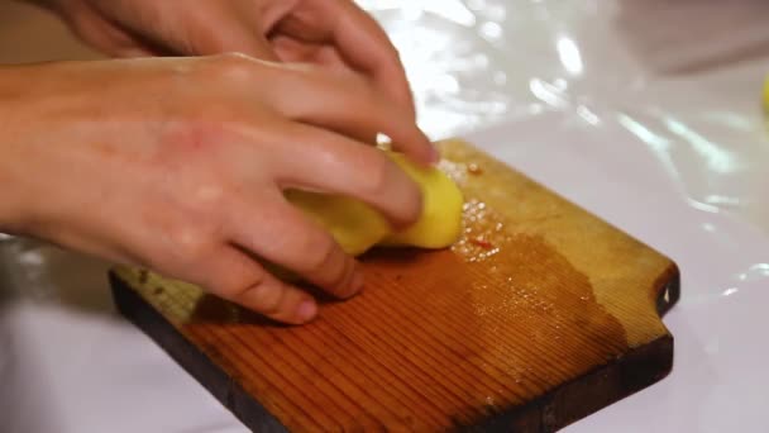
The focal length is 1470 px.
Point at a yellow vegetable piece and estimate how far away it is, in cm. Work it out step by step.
Position in the image: (376, 228)
Edges: (290, 201), (461, 209)
Size in pixels = sqrt((461 - 290)**2 + (209 - 201)**2) = 171 px
True size ~ 7.5 cm
Distance from the camera = focal length * true size / size in pixels = 1470 * 7.5 / 171 = 64.5 cm
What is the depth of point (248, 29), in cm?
66.8
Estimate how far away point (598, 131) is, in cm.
79.9
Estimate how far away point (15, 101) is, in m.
0.559
